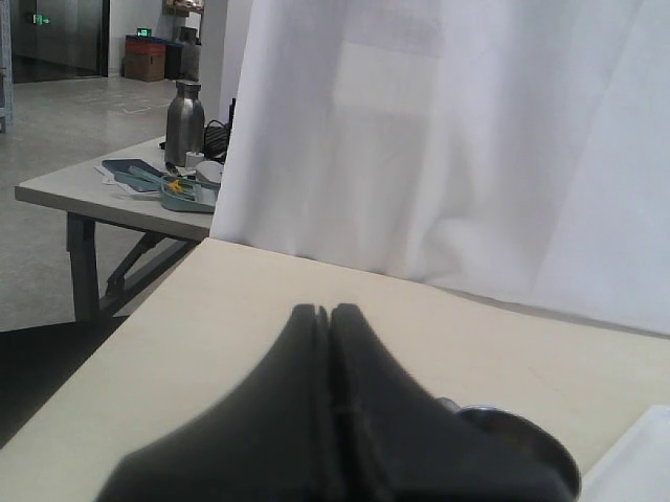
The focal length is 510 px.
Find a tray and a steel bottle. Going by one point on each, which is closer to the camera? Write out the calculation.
Tray: at (641, 460), depth: about 44.8 cm
Steel bottle: at (183, 123), depth: about 114.9 cm
Comparison: 44.8 < 114.9
Closer: tray
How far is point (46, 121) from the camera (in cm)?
363.9
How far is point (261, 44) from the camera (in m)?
0.674
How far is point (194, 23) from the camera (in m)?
4.854
